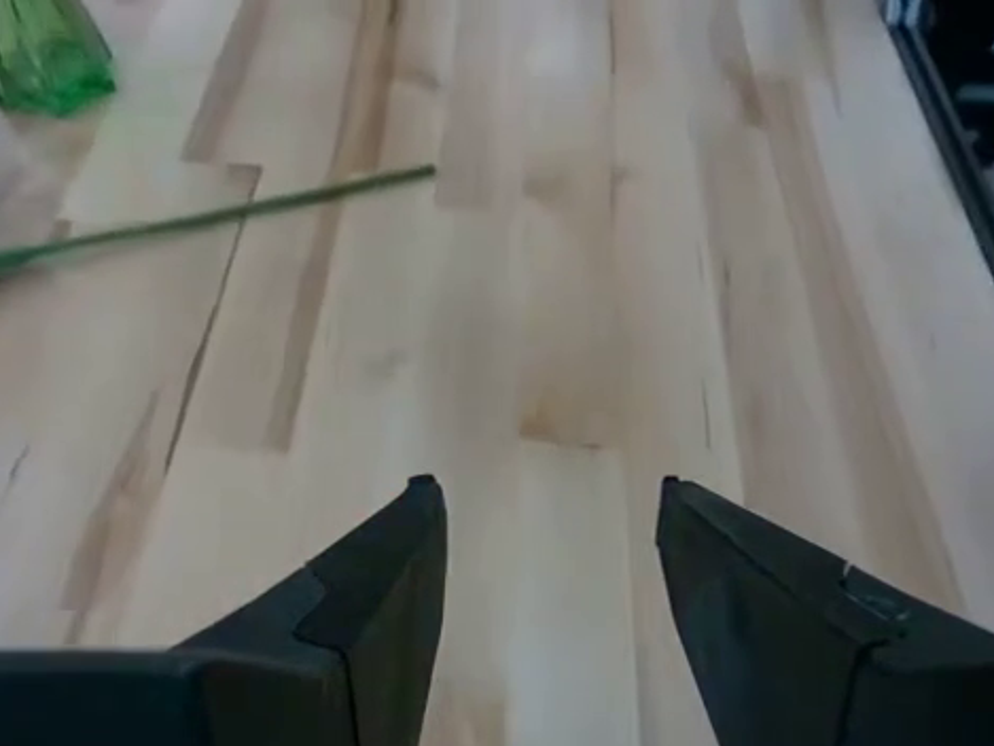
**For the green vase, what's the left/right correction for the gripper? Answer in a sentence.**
Seen from the wrist camera, the green vase is offset from the fingertips by 23.5cm left.

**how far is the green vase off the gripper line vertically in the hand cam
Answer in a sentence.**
Looking through the wrist camera, the vertical separation between the gripper's forward line and the green vase is 10.1cm up.

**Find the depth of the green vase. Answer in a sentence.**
The depth of the green vase is 33.3cm.

